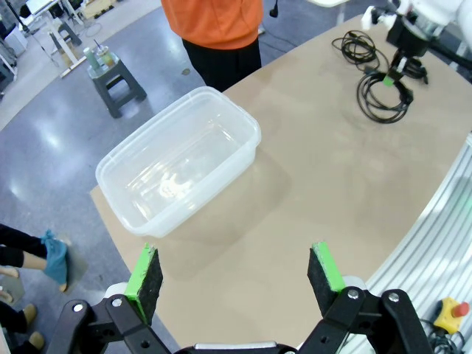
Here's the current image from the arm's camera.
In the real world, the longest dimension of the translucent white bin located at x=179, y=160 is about 331 millimeters.
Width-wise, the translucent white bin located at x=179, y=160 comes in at 224 millimeters.
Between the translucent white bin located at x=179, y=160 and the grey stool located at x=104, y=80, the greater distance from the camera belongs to the grey stool.
